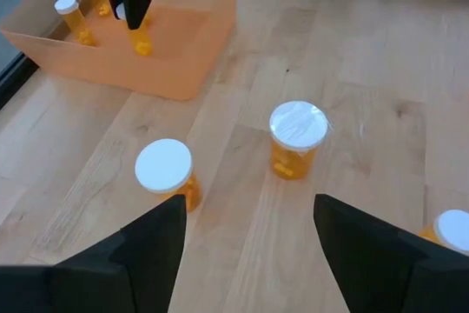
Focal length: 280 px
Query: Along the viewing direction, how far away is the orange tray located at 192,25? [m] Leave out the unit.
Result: 0.397
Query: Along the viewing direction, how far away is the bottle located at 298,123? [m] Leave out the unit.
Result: 0.220
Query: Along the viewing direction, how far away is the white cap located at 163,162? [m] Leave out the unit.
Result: 0.216
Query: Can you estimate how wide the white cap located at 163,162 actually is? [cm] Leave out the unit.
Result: 4.4
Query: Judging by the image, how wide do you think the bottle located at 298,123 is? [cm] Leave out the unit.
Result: 3.8
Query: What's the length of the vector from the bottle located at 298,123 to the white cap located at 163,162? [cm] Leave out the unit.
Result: 10.9
